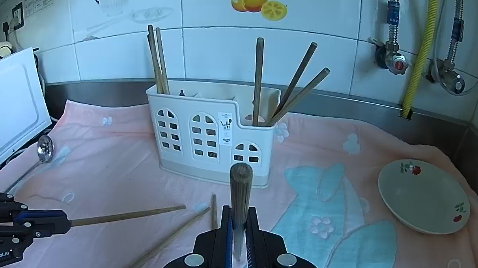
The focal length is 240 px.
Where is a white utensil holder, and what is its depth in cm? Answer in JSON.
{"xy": [204, 131], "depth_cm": 34.0}
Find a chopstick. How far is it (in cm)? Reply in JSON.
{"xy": [325, 73], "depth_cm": 23.3}
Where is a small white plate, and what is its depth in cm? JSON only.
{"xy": [419, 191], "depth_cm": 33.3}
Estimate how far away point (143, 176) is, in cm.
39.6
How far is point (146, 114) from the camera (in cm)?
49.1
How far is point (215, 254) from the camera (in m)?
0.080
